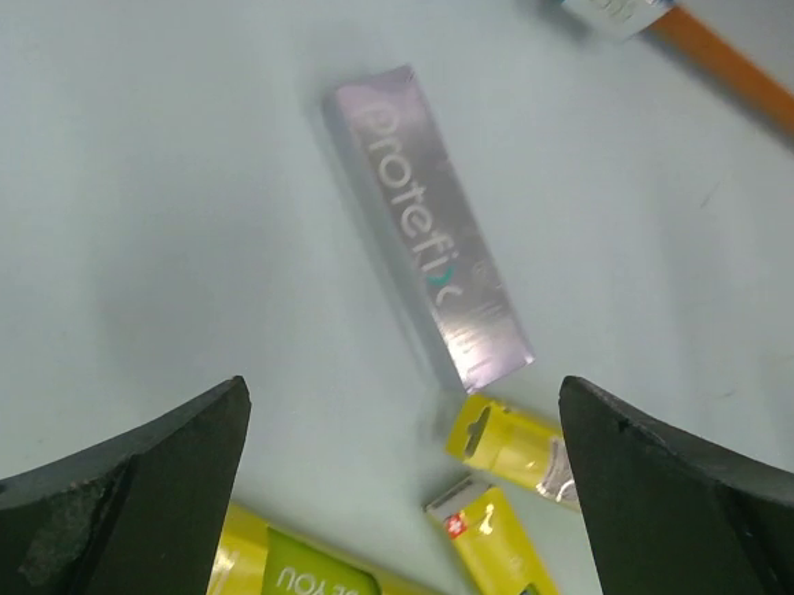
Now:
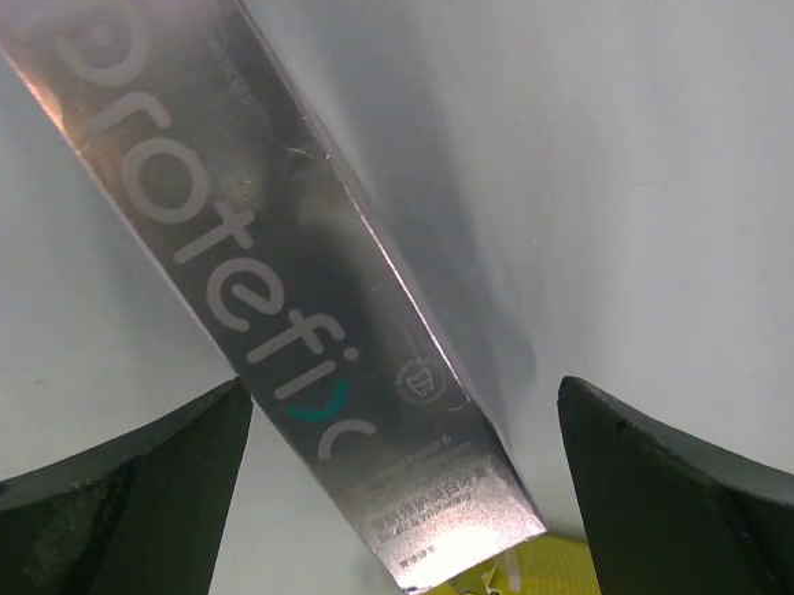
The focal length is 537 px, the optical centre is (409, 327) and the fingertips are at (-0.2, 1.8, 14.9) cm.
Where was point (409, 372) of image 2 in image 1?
[478, 266]
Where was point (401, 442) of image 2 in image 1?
[472, 300]
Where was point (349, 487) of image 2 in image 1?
[447, 317]
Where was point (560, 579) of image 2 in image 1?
[537, 416]
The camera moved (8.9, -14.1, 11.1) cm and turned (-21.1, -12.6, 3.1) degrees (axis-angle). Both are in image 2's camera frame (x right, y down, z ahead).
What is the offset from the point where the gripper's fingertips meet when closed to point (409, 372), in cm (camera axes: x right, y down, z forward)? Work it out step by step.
Same point in image 1: (478, 266)
Lens distortion: small
Without the rotation = (478, 266) rotated by (21.1, 12.6, -3.1) degrees = (612, 27)
Shift in y = 27 − 372 = -345 px
Pixels from centre = 27 − 327 = -300 px
Depth = (focal length × move down − pixels from centre × move ahead) / shift = (537 × (-14.1) − (-300) × 11.1) / (-345) = (-7571.7 − (-3330)) / (-345) = -4241.7 / (-345) = 12.3 cm
Right of the camera = (x − centre x) × depth / focal length = (409 − 409) × 12.3 / 537 = 0.0 cm
Down from the camera = (y − centre y) × depth / focal length = (372 − 327) × 12.3 / 537 = 1.0 cm
From the fingertips = (right, down, depth) − fingertips = (0.0, 1.0, 12.3) − (-0.2, 1.8, 14.9) = (0.2, -0.8, -2.6) cm
Between the fingers? no
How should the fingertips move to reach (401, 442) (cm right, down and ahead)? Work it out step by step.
Same point in image 1: (472, 300)
Lens distortion: small
Without the rotation = (472, 300) rotated by (21.1, 12.6, -3.1) degrees = (603, 72)
Shift in y = 72 − 442 = -370 px
Pixels from centre = 72 − 327 = -255 px
Depth = (focal length × move down − pixels from centre × move ahead) / shift = (537 × (-14.1) − (-255) × 11.1) / (-370) = (-7571.7 − (-2830.5)) / (-370) = -4741.2 / (-370) = 12.8 cm
Right of the camera = (x − centre x) × depth / focal length = (401 − 409) × 12.8 / 537 = -0.2 cm
Down from the camera = (y − centre y) × depth / focal length = (442 − 327) × 12.8 / 537 = 2.7 cm
From the fingertips = (right, down, depth) − fingertips = (-0.2, 2.7, 12.8) − (-0.2, 1.8, 14.9) = (0.0, 0.9, -2.1) cm
Between the fingers? maybe
